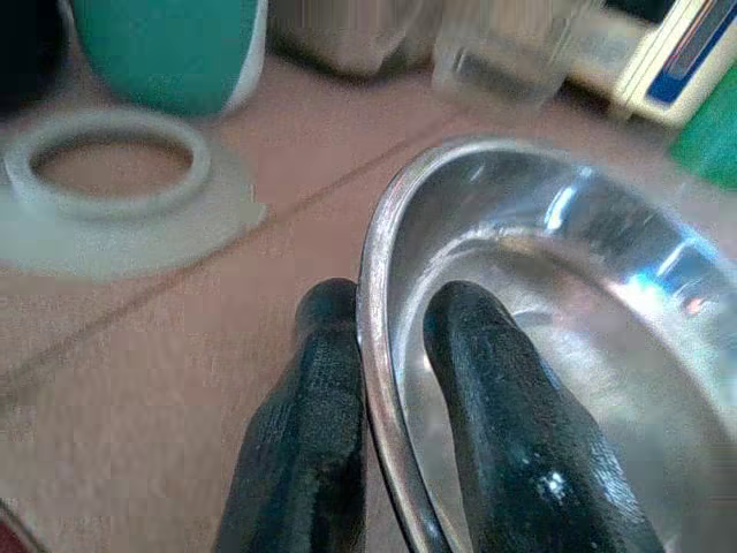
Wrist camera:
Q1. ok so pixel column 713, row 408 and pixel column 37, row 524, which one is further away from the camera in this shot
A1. Pixel column 713, row 408 is further.

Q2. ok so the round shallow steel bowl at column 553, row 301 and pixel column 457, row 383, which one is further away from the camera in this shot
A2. The round shallow steel bowl at column 553, row 301 is further.

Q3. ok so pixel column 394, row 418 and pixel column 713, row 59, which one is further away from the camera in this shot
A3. Pixel column 713, row 59 is further.

